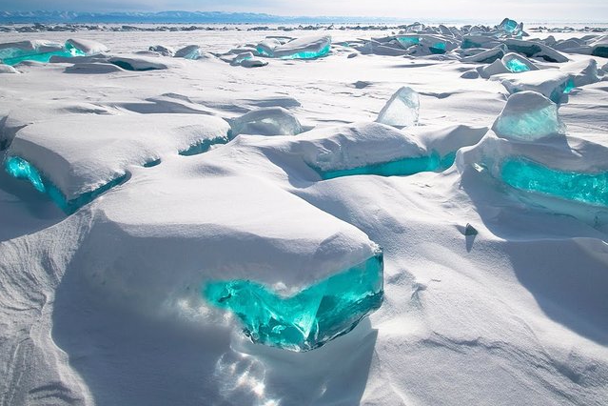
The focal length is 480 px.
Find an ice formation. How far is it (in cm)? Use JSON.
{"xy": [236, 253], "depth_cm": 172.5}
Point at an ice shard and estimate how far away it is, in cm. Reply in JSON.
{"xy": [595, 188], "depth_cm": 263.1}
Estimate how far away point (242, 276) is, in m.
1.705
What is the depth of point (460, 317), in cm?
182.5
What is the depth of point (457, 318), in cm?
181.9
